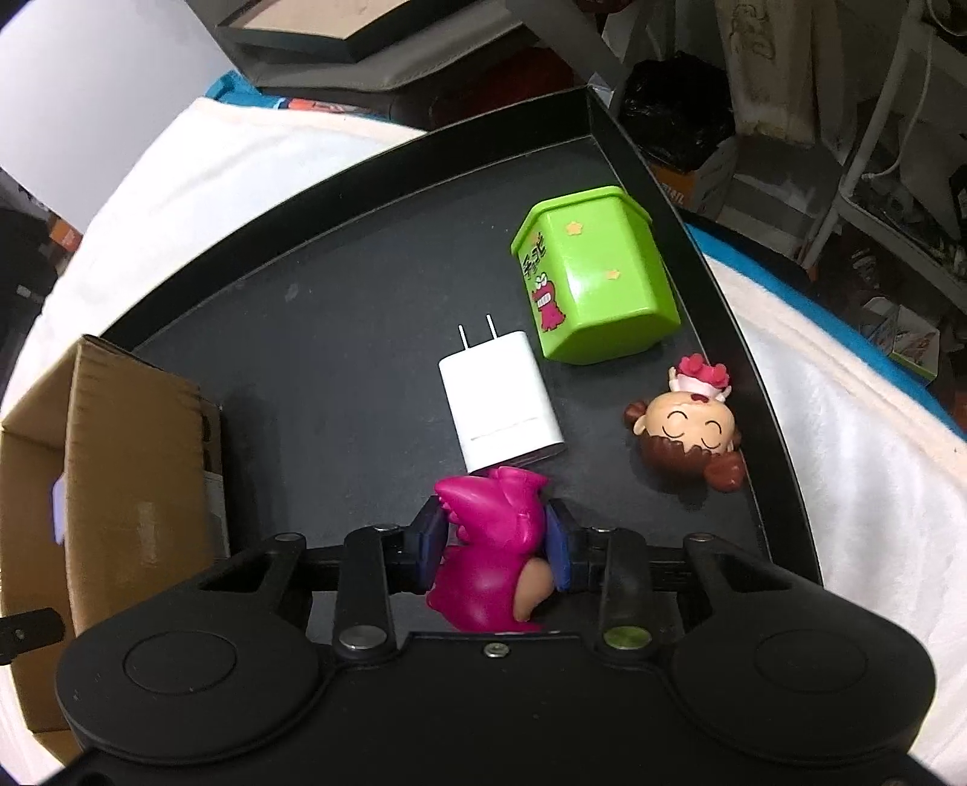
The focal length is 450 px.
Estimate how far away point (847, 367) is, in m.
0.14
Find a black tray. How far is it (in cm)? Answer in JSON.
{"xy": [344, 293], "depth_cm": 21.3}
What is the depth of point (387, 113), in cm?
34.4
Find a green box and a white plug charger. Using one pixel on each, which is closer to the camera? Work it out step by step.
Green box: pixel (592, 268), depth ~ 13.6 cm
White plug charger: pixel (505, 421), depth ~ 15.6 cm
Comparison: 13.6 < 15.6
Closer: green box
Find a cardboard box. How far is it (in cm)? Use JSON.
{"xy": [109, 421], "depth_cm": 13.0}
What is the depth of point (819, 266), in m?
0.53
